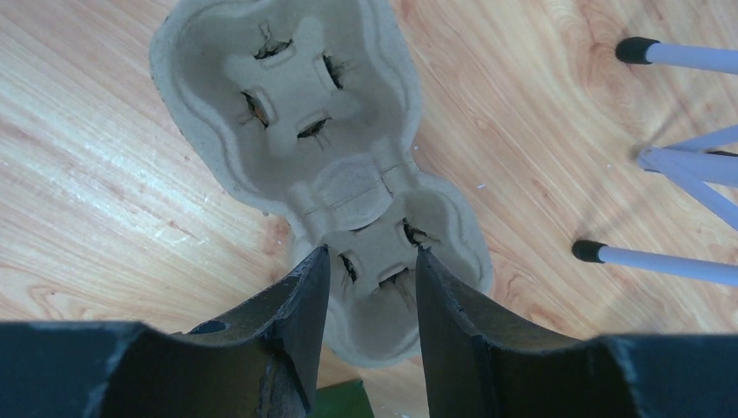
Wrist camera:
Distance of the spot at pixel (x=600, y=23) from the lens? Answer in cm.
approximately 29 cm
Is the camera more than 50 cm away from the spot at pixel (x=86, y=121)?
no
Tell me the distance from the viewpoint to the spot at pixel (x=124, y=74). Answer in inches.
approximately 9 in
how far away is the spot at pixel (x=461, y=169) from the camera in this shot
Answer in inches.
approximately 11 in
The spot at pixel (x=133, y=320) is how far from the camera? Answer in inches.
approximately 10 in
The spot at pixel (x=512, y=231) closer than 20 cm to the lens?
no
